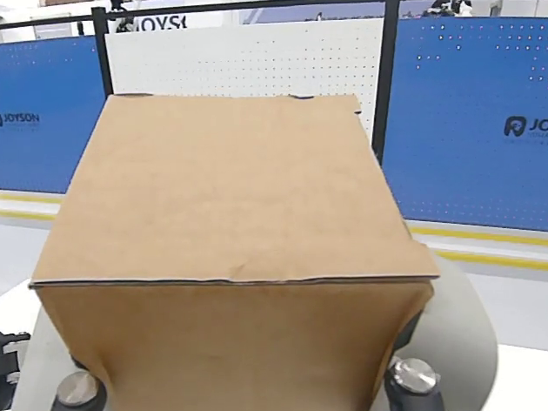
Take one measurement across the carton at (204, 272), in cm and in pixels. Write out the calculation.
Actual size ≈ 7.9 cm
Endpoints: (33, 272), (439, 272)
Size in pixels = 439 - 33 = 406 px
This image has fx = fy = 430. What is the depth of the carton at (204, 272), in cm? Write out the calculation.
Distance from the camera = focal length * actual size / size in pixels = 430 * 7.9 / 406 = 8.4 cm
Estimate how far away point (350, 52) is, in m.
1.707
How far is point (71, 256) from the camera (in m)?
0.085
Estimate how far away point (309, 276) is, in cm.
8.3
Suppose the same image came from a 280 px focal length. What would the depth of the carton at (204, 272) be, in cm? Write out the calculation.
Distance from the camera = focal length * actual size / size in pixels = 280 * 7.9 / 406 = 5.4 cm
